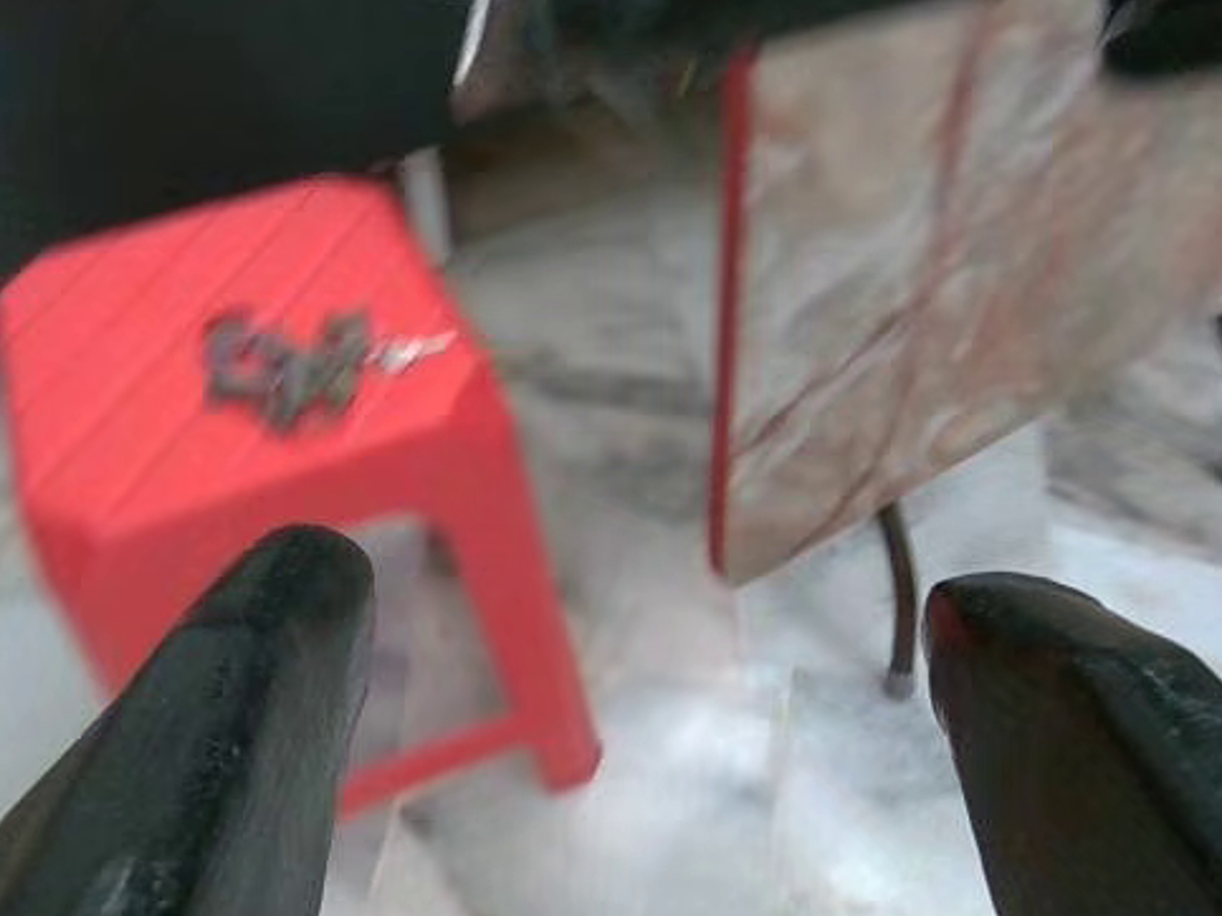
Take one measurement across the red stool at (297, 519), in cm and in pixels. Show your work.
Physical span ≈ 25.9 cm
Edges: (52, 585), (522, 460)
Span in the image = √((522 - 52)² + (585 - 460)²) = 486 px
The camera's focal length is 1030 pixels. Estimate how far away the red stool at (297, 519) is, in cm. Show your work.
Depth = focal length × physical span / span in the image = 1030 × 25.9 / 486 = 54.9 cm
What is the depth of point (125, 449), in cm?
58.9
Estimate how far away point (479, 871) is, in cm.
86.9
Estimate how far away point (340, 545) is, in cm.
9.8
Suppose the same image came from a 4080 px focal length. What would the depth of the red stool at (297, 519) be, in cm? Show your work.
Depth = focal length × physical span / span in the image = 4080 × 25.9 / 486 = 217.4 cm
